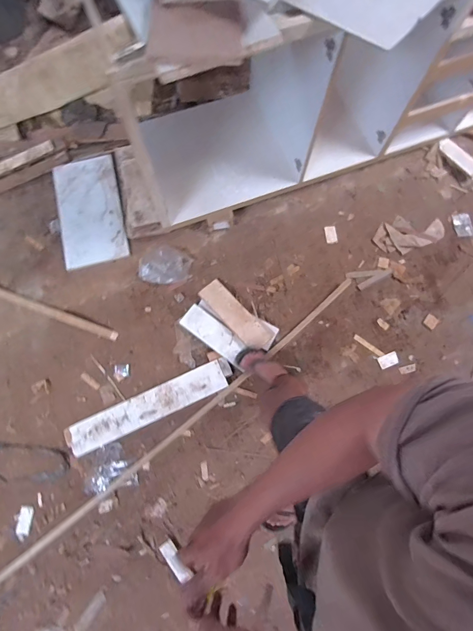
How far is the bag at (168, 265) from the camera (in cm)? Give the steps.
Opposite edges: (138, 265), (191, 265)
Actual size ≈ 24.5 cm
Apparent size = 191 - 138 = 53 px
Focal length ≈ 330 px
Distance = focal length * actual size / apparent size = 330 * 24.5 / 53 = 152.5 cm
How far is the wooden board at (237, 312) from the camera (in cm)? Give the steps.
Opposite edges: (202, 288), (272, 345)
Actual size ≈ 39.4 cm
Apparent size = sqrt((272 - 202)^2 + (345 - 288)^2) = 90 px
Distance = focal length * actual size / apparent size = 330 * 39.4 / 90 = 144.5 cm
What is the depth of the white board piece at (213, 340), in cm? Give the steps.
Opposite edges: (179, 321), (240, 368)
Actual size ≈ 33.7 cm
Apparent size = sqrt((240 - 179)^2 + (368 - 321)^2) = 77 px
Distance = focal length * actual size / apparent size = 330 * 33.7 / 77 = 144.4 cm
